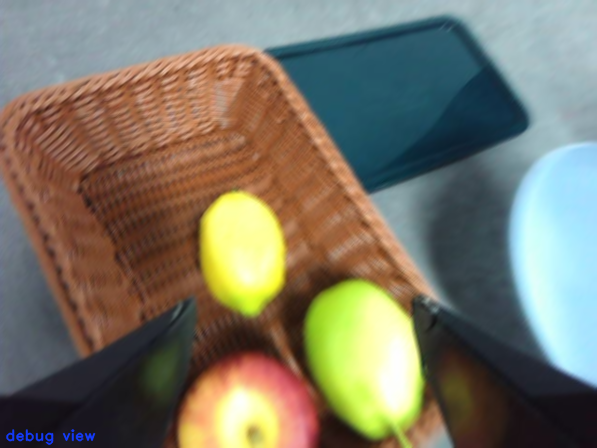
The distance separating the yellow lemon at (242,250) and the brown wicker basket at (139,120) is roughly 13.4 centimeters.
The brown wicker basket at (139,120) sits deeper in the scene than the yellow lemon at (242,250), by 5.2 centimeters.
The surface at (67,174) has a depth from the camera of 29.5 centimeters.
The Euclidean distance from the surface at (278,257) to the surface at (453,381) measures 17.7 centimeters.
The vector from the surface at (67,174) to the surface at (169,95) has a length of 8.9 centimeters.
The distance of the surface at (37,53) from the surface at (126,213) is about 16.6 centimeters.
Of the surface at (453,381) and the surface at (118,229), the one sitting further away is the surface at (118,229).
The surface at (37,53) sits 35.3 centimeters from the camera.
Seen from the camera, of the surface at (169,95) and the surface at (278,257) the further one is the surface at (169,95).
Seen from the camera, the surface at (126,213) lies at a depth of 30.9 centimeters.
